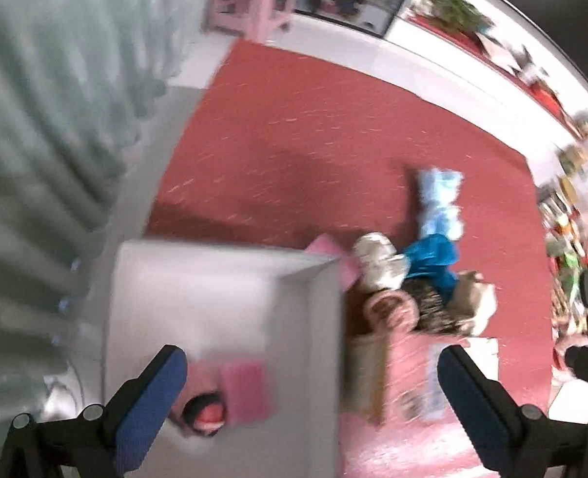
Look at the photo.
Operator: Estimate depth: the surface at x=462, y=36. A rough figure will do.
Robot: 56 in
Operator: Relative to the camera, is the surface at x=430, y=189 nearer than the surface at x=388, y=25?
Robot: yes
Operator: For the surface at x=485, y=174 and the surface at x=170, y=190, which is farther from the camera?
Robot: the surface at x=485, y=174
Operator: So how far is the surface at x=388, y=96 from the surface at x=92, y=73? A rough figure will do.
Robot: 28 in
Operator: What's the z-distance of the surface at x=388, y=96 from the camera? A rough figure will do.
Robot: 21 in
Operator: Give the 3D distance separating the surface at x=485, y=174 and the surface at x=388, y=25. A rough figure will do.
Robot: 57 in
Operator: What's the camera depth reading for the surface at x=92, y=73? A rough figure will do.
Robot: 21 in
